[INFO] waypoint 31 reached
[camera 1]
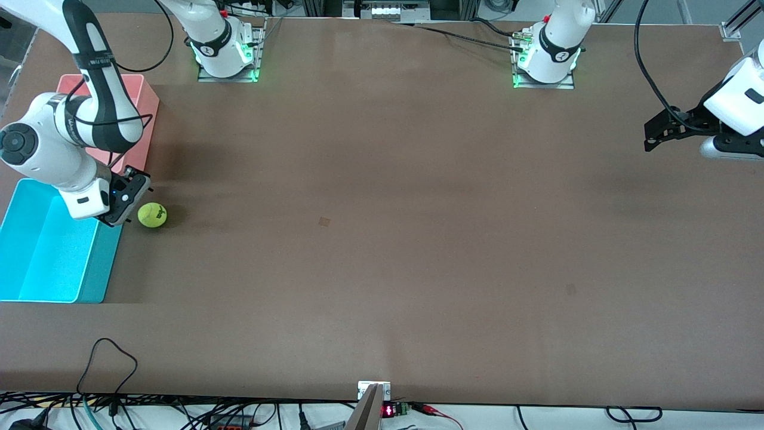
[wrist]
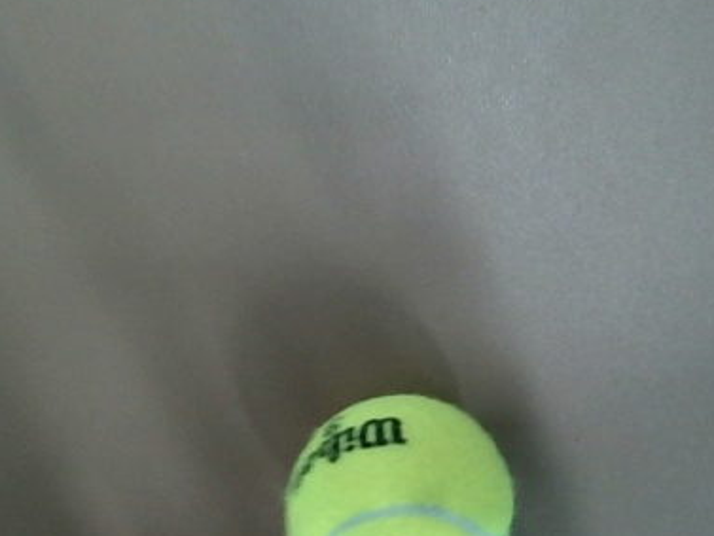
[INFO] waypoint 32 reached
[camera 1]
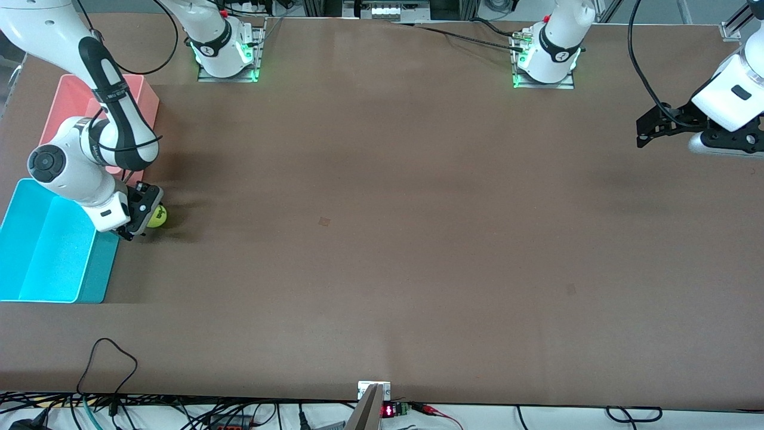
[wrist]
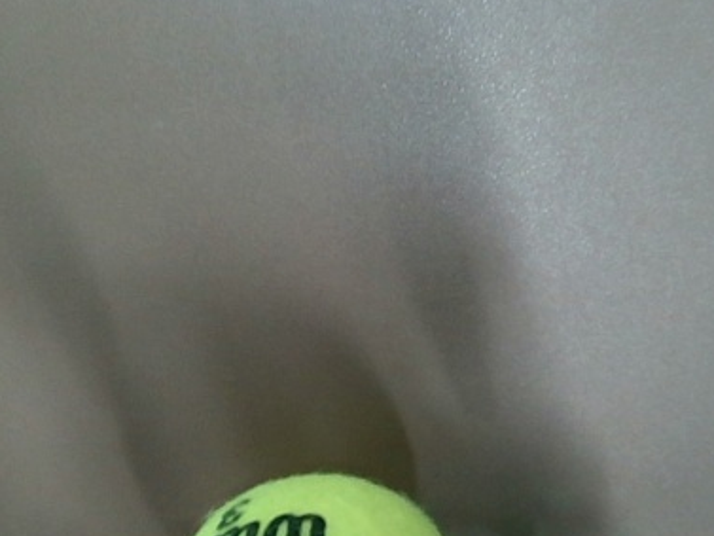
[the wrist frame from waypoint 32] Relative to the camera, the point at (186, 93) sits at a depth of 17.8 centimetres.
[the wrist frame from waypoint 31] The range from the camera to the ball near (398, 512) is 17.8 centimetres.
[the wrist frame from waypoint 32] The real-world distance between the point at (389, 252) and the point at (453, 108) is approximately 3.7 centimetres.
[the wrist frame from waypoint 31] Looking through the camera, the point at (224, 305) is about 24.5 centimetres away.
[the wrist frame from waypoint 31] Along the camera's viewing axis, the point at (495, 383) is 23.9 centimetres out.
